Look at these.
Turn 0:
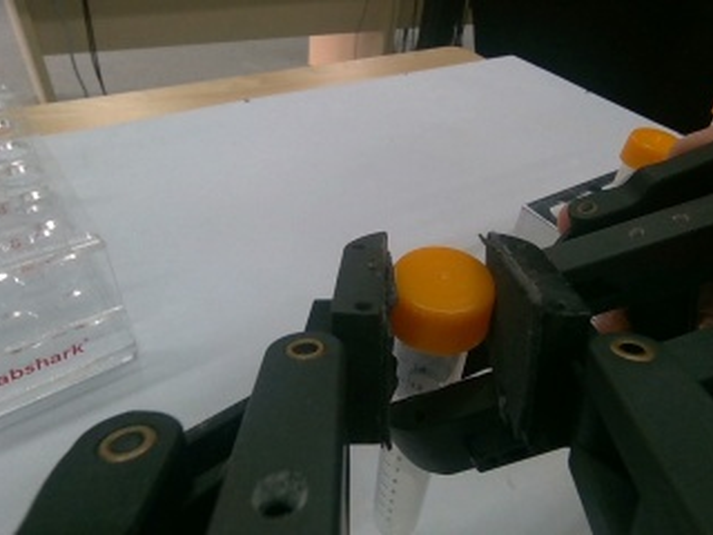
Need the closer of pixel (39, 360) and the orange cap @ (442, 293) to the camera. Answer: the orange cap @ (442, 293)
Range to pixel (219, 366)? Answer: about 9.5 inches
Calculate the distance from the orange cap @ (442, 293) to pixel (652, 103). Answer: about 47.7 inches
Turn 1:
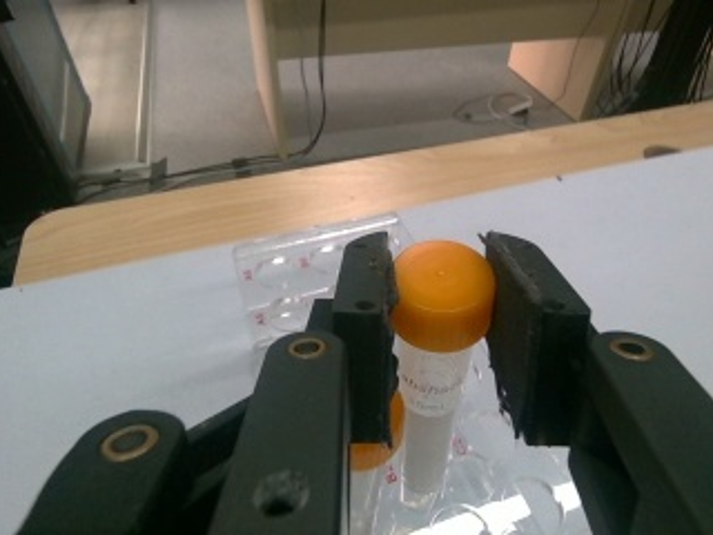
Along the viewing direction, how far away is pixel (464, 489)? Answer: about 8.1 inches
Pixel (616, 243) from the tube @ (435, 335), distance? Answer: about 11.2 inches
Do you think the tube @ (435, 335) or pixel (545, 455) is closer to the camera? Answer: the tube @ (435, 335)
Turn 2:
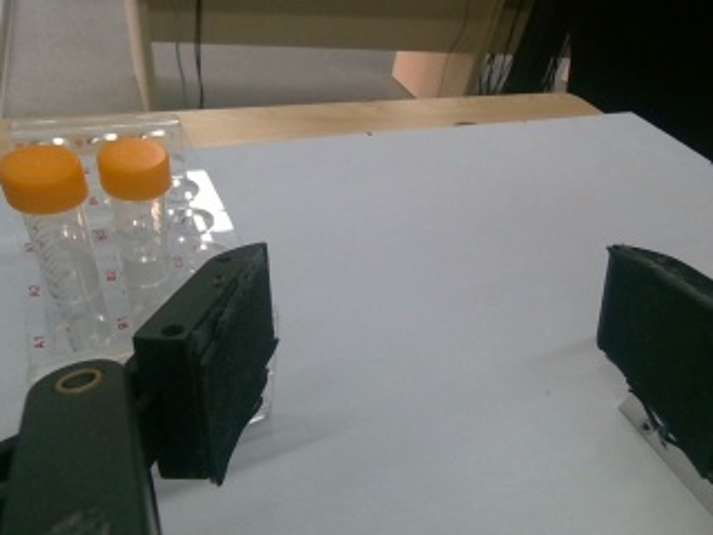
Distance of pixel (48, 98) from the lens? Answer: about 67.7 inches
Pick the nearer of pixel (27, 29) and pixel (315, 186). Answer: pixel (315, 186)
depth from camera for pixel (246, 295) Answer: about 3.2 inches
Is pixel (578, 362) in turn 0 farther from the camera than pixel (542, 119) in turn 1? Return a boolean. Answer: false
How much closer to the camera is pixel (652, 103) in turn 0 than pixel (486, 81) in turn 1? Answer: 40.2 inches
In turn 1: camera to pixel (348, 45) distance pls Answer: about 55.2 inches
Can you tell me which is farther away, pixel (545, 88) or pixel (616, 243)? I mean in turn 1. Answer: pixel (545, 88)
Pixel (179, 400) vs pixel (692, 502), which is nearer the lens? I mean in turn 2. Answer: pixel (179, 400)
